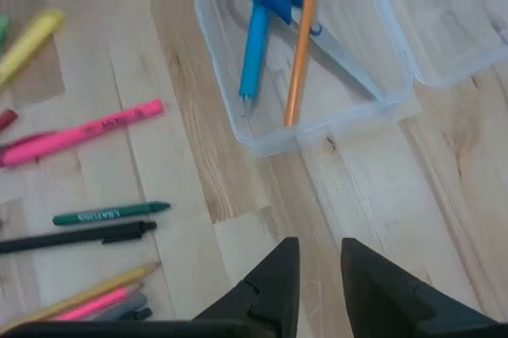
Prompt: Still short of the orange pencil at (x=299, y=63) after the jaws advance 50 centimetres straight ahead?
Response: No

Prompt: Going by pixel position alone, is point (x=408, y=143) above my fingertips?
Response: Yes

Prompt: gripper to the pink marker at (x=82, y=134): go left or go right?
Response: left

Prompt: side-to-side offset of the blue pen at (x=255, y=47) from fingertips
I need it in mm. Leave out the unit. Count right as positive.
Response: -36

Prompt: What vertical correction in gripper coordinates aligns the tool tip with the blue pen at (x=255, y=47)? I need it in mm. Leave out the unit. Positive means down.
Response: -68

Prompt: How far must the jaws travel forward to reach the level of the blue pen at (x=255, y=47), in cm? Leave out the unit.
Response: 18.9

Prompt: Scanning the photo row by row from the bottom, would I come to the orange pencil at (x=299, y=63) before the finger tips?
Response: No

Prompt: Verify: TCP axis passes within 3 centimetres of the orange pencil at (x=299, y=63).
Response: No

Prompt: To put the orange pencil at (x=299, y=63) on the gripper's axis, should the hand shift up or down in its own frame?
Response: up

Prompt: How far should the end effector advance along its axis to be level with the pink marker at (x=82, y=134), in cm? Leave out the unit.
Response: 16.9

